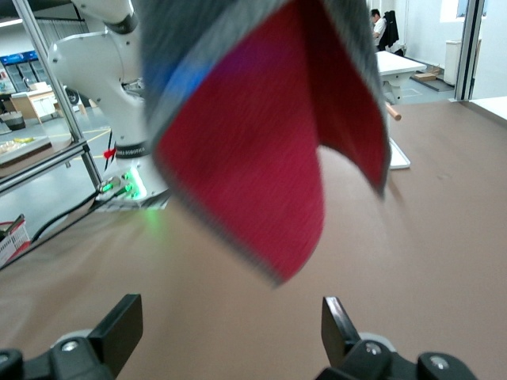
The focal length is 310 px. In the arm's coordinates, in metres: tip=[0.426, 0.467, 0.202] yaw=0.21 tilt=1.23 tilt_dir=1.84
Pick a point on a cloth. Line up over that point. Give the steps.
Cloth: at (246, 158)
Going straight down, the gripper lands at: (235, 302)
Error right in the picture ≈ 0.019 m
Error up in the picture ≈ 0.012 m
Picture right, in the arm's axes = (cos(yaw), sin(yaw)) = (cos(0.21), sin(0.21)) = (0.978, 0.208)
Picture up, in the arm's axes = (-sin(yaw), cos(yaw)) = (-0.208, 0.978)
Move = error right × picture right + error up × picture up = 0.019 × (0.978, 0.208) + 0.012 × (-0.208, 0.978) = (0.016, 0.016) m
Goal = tip + move = (0.426, 0.467) + (0.016, 0.016) = (0.442, 0.483) m
Length of the move = √(0.016² + 0.016²) = 0.023 m
Lined up to begin with (within 0.02 m)? 0.023 ≥ 0.02, so no
